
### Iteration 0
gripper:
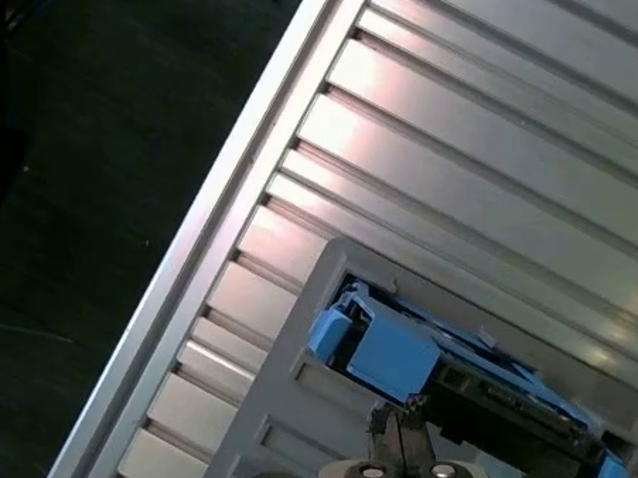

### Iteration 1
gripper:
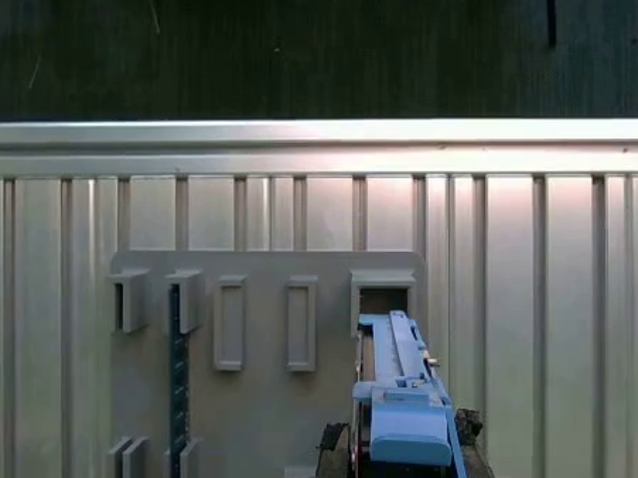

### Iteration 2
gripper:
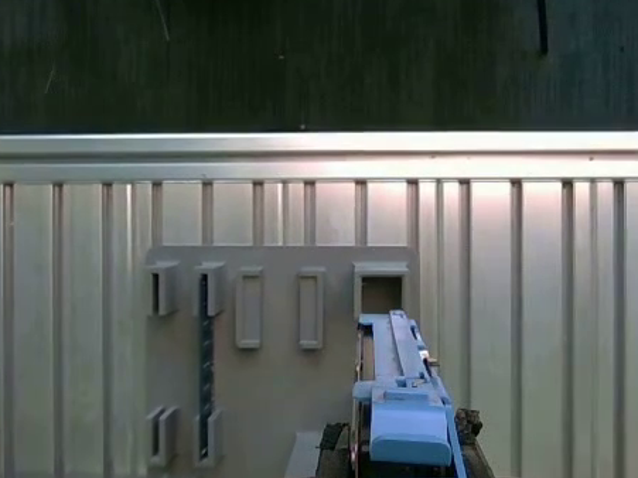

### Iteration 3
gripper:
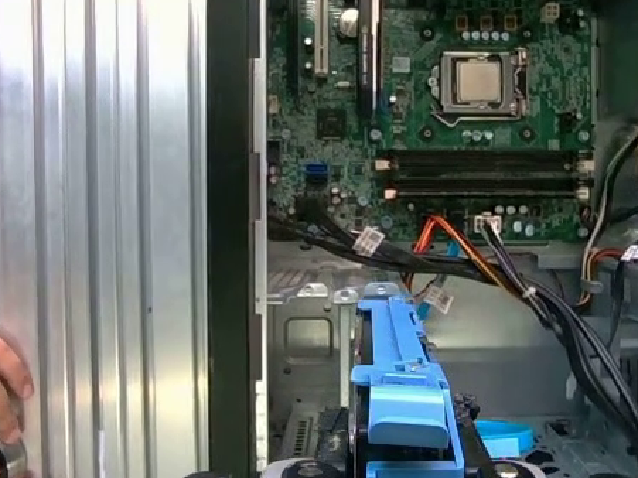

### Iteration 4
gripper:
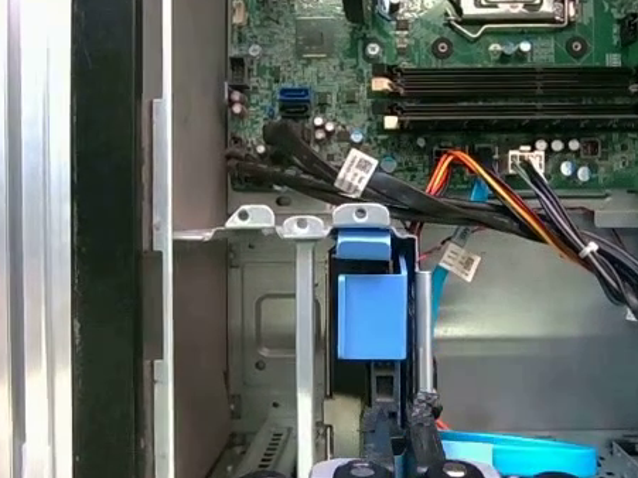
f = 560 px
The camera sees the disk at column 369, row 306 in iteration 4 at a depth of 17 cm.
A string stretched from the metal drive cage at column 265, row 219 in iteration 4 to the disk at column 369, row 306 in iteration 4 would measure 4 cm.
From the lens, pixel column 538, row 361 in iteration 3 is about 43 cm away.
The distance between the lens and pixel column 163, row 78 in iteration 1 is 122 cm.
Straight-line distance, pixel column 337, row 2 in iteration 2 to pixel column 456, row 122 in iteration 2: 38 cm.
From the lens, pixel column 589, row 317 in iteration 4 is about 32 cm away.
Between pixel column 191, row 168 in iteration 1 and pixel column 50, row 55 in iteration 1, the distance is 106 cm.
